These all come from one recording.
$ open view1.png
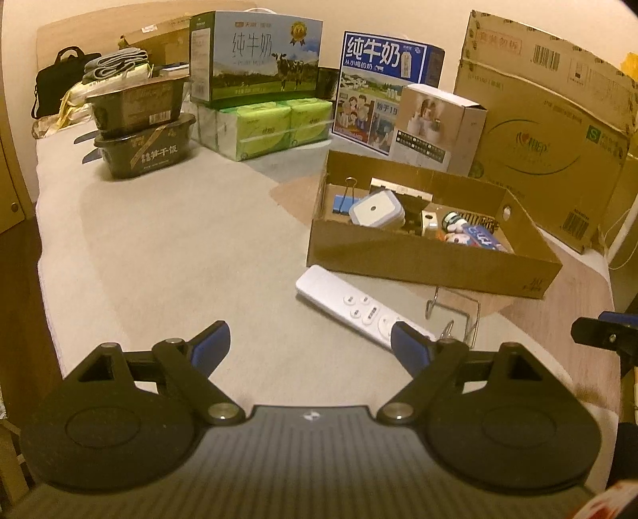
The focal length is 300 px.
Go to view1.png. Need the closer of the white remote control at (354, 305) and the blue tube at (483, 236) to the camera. It looks like the white remote control is nearer.
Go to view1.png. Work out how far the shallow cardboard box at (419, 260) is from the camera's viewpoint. Depth: 12.0 in.
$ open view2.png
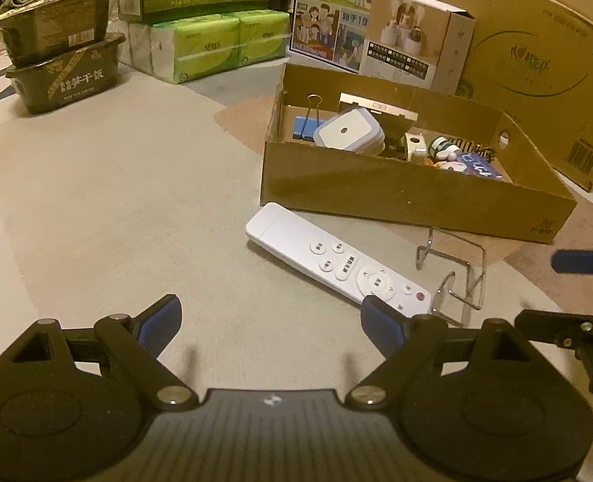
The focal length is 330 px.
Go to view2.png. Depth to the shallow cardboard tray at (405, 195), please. 10.4 in from the camera.
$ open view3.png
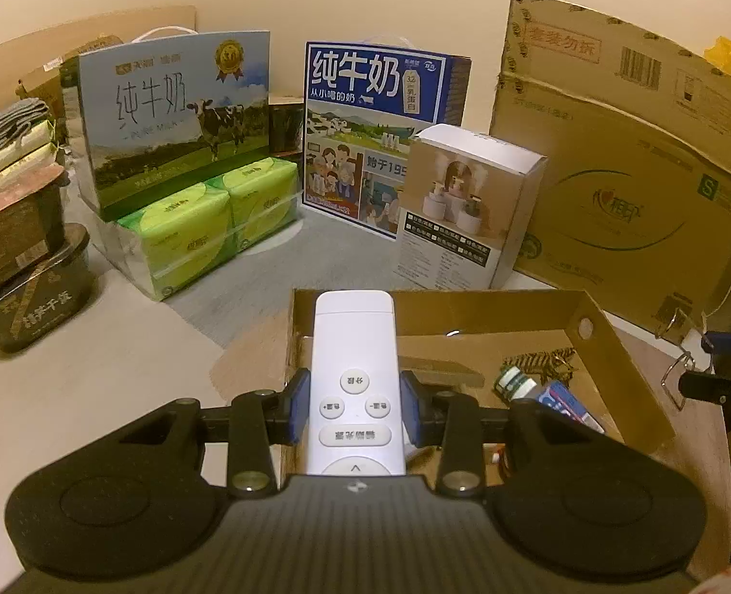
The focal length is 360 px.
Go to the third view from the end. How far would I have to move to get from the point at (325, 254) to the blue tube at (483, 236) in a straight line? 9.2 in or so.
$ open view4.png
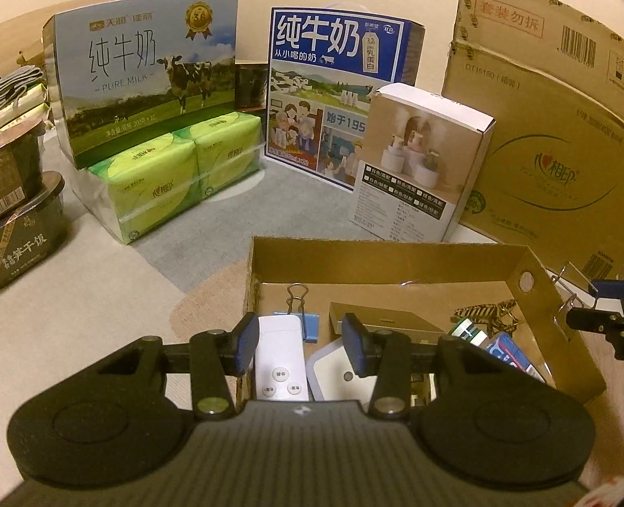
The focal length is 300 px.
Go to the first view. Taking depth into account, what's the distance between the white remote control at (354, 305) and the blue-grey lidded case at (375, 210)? 5.6 in or so.
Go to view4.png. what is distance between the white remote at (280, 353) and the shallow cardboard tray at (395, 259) Just about 5.9 in.
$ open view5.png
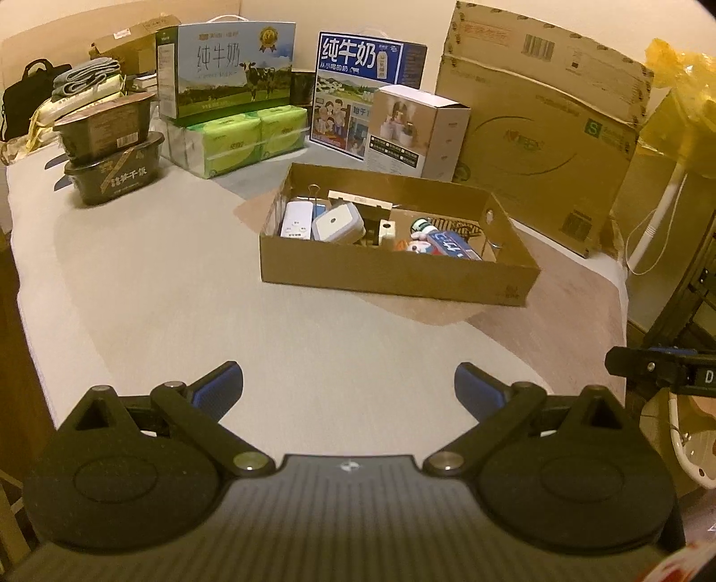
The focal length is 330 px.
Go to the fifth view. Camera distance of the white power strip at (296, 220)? Close to 17.3 in.
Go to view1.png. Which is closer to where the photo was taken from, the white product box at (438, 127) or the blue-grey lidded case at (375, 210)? Pretty sure it's the blue-grey lidded case.
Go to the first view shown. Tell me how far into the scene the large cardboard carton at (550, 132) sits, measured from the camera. It's about 15.5 in away.
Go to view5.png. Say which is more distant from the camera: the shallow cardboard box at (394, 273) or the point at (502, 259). I'd go with the point at (502, 259).
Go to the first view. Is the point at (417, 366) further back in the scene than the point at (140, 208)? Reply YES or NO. NO
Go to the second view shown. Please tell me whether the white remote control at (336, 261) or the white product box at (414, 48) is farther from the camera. The farther one is the white product box.
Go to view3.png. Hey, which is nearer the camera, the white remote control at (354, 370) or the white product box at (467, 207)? The white remote control sits closer.
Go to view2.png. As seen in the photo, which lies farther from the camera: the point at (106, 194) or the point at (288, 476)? The farther one is the point at (106, 194).
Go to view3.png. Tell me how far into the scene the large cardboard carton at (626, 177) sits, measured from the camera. I'd estimate 13.5 in.
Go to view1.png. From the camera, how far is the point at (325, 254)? Approximately 12.5 in.
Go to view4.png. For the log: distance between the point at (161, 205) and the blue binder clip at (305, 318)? About 9.1 in, straight-line.
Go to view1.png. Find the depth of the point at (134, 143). Approximately 16.8 in.
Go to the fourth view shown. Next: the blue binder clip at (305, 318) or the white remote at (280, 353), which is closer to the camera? The white remote, I think.
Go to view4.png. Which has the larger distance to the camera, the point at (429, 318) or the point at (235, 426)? The point at (429, 318), I'd say.
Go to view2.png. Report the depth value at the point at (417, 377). About 2.8 in from the camera.
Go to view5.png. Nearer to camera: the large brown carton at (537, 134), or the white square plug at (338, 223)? The white square plug is closer to the camera.
